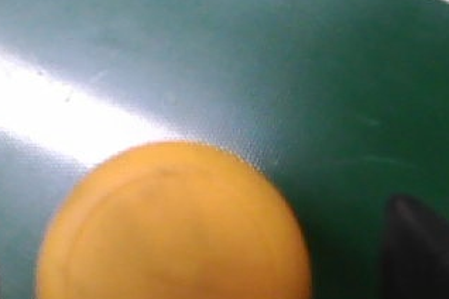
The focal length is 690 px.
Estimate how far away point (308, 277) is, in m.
0.11
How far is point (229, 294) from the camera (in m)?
0.10
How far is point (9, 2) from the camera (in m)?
0.17
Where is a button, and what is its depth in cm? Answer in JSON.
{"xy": [174, 277], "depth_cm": 10.6}
